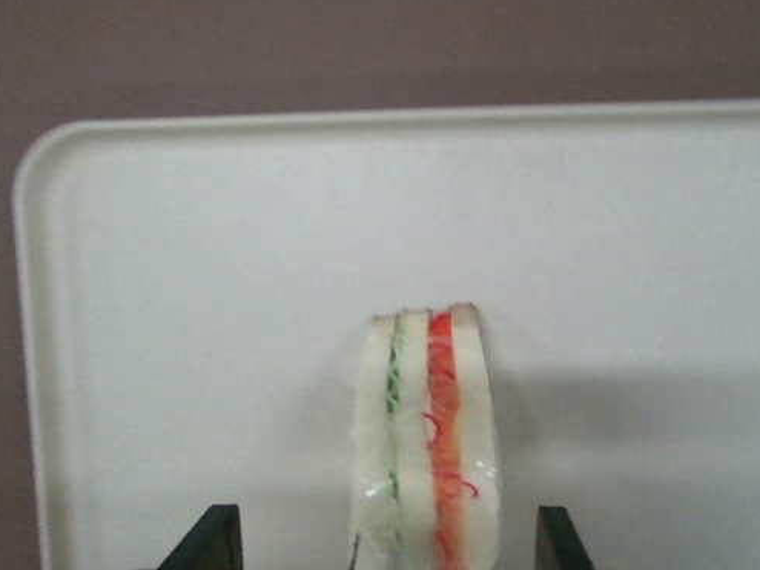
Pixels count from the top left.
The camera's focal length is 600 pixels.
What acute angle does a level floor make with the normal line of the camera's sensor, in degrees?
83 degrees.
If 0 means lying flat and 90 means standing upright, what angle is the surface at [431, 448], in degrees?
30 degrees.
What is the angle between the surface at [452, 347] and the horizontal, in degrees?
48 degrees.
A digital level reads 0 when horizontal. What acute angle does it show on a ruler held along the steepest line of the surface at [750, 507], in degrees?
0 degrees.
